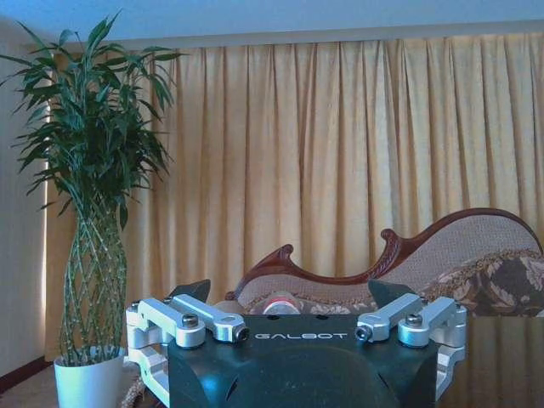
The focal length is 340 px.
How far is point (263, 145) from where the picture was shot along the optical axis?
96.45 inches

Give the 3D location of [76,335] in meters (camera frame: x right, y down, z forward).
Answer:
(-1.032, 0.664, 1.742)

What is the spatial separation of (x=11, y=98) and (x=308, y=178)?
2.066 m

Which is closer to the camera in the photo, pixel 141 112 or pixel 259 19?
pixel 259 19

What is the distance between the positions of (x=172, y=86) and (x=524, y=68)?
2574 millimetres

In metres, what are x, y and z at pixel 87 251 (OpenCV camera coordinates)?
(-0.980, 0.223, 1.750)

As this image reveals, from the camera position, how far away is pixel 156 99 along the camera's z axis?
248.6 cm

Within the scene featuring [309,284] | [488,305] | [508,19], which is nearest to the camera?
[488,305]

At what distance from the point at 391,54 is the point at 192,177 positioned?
5.641 feet

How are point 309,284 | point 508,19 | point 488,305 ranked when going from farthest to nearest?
point 508,19 → point 309,284 → point 488,305

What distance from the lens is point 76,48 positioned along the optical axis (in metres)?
2.355

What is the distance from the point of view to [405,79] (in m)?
2.434

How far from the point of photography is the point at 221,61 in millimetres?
2488

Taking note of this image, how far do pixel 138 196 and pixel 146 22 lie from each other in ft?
3.787

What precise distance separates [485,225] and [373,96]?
1.176m

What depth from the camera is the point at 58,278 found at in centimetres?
243.3

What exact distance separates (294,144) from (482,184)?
1.364 m

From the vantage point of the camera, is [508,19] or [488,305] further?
[508,19]

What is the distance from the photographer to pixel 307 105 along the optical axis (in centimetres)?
244.2

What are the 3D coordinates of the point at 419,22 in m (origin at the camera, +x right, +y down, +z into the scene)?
(0.937, -1.196, 2.127)

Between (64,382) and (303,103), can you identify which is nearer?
(64,382)

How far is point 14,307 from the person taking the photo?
2195mm

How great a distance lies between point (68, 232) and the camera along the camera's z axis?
8.061ft
